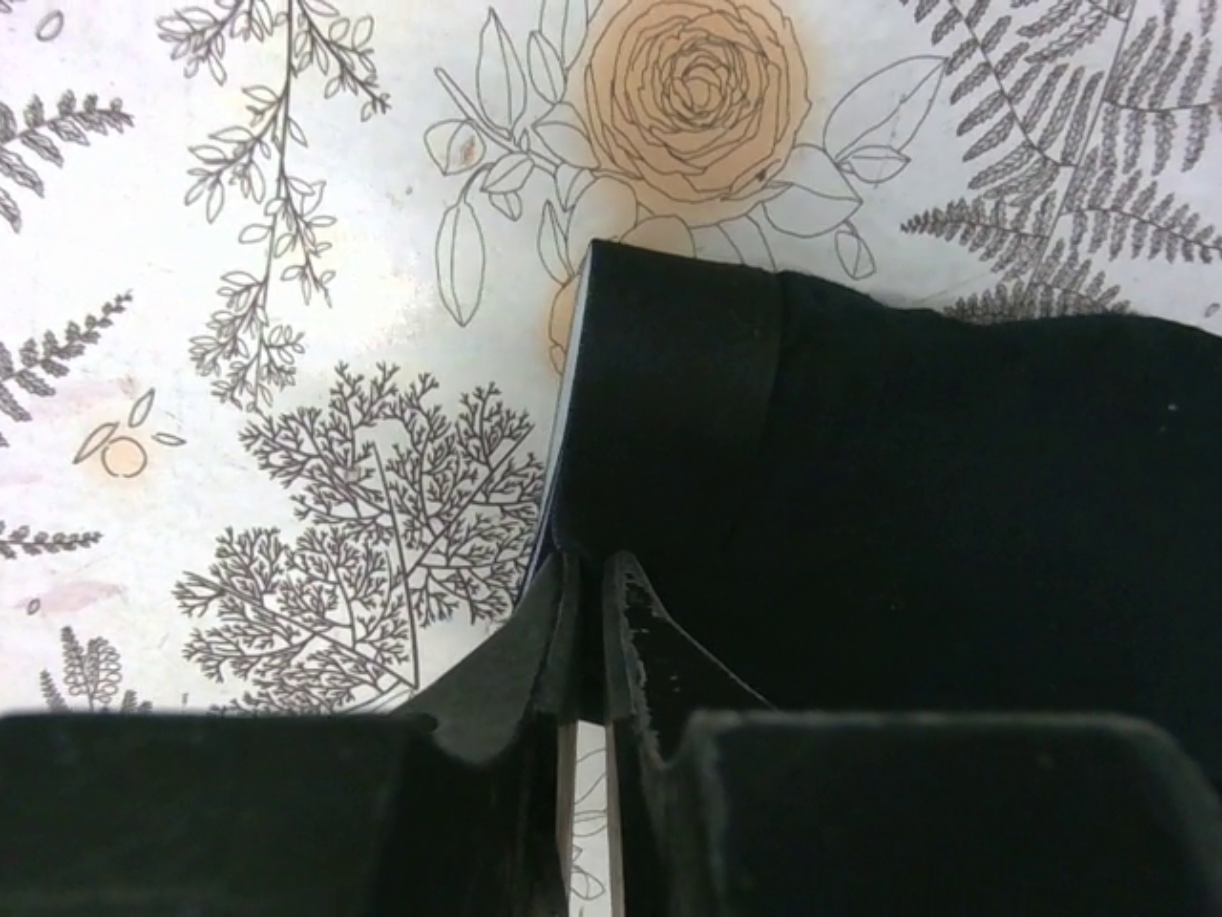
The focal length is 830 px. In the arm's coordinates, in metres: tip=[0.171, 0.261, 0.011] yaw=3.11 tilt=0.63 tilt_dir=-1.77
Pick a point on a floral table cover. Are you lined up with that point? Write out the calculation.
Floral table cover: pixel (264, 201)
Where the gripper would land if it went straight down: (585, 550)
Gap right in the picture ≈ -0.052 m
Gap up in the picture ≈ 0.064 m
Picture right, in the arm's axes = (cos(yaw), sin(yaw)) = (cos(3.11), sin(3.11)) = (-1.000, 0.032)
Picture up, in the arm's axes = (-sin(yaw), cos(yaw)) = (-0.032, -1.000)
Move = gap right * picture right + gap up * picture up = -0.052 * (-1.000, 0.032) + 0.064 * (-0.032, -1.000) = (0.050, -0.066) m
New position = tip + move = (0.171, 0.261) + (0.050, -0.066) = (0.221, 0.195) m
Length of the move = sqrt(0.050^2 + (-0.066)^2) = 0.083 m
Lined up (within 0.02 m)? 0.083 >= 0.02, so no
